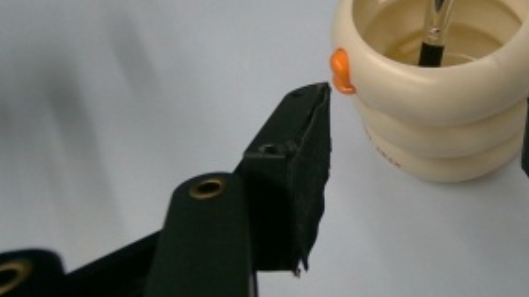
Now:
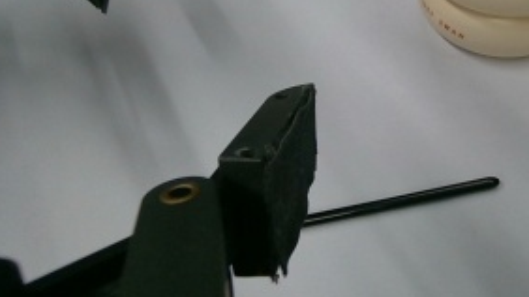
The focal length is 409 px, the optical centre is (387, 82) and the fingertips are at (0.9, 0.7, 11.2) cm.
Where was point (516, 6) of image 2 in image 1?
[443, 151]
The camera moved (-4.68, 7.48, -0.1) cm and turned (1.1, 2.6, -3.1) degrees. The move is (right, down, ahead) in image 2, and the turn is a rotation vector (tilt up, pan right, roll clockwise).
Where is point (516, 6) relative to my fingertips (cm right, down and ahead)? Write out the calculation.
Match in image 1: (443, 151)
Lens distortion: small
Without the rotation = (443, 151) rotated by (-1.1, -2.6, 3.1) degrees = (420, 161)
Shift in y = 161 − 6 = 155 px
Pixels from centre = 161 − 82 = 79 px
Depth = (focal length × move down − pixels from centre × move ahead) ÷ shift = (409 × 7.48 − 79 × (-0.1)) ÷ 155 = (3059.32 − (-7.9)) ÷ 155 = 3067.22 ÷ 155 = 19.8 cm
Right of the camera = (x − centre x) × depth ÷ focal length = (516 − 387) × 19.8 ÷ 409 = 6.2 cm
Down from the camera = (y − centre y) × depth ÷ focal length = (6 − 82) × 19.8 ÷ 409 = -3.7 cm
From the fingertips = (right, down, depth) − fingertips = (6.2, -3.7, 19.8) − (0.9, 0.7, 11.2) = (5.3, -4.4, 8.6) cm
Would closing now pinch that exact spot? no
